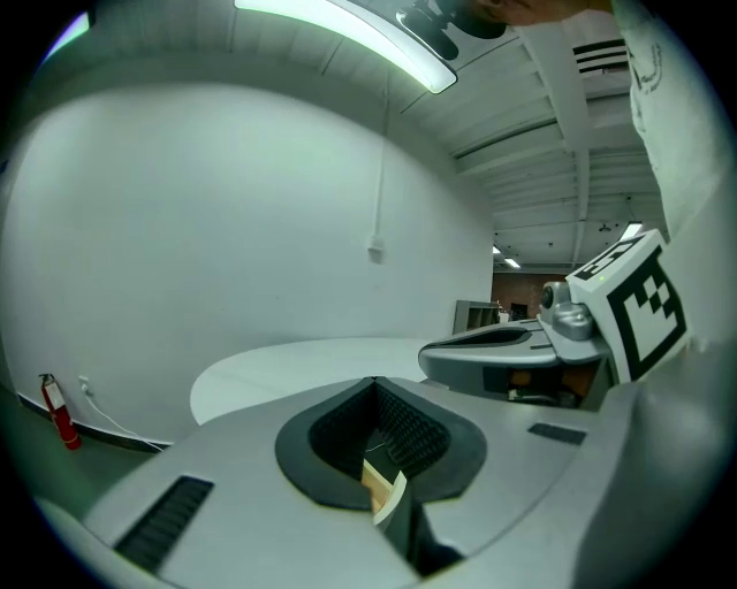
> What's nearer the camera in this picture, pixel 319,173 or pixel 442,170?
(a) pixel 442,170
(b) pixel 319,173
(b) pixel 319,173
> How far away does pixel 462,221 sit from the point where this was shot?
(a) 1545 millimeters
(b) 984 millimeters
(a) 1545 millimeters
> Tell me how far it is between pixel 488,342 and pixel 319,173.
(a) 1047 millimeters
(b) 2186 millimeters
(a) 1047 millimeters
